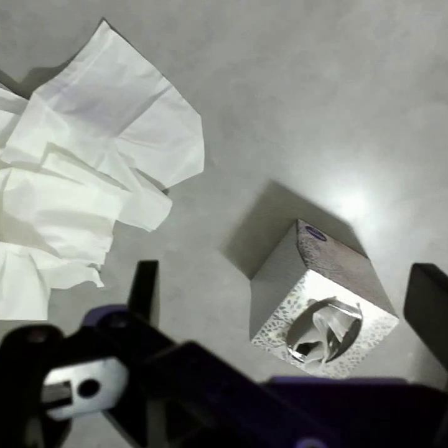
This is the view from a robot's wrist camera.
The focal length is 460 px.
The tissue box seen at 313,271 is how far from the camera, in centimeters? 45.4 centimeters
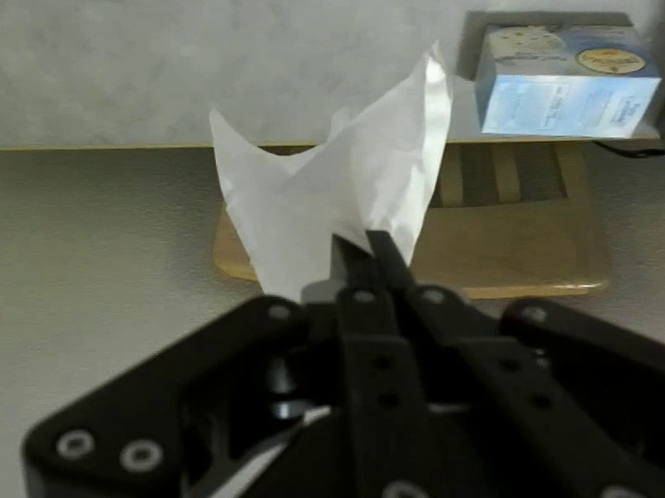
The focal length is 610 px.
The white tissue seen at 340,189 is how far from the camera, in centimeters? 17.5 centimeters
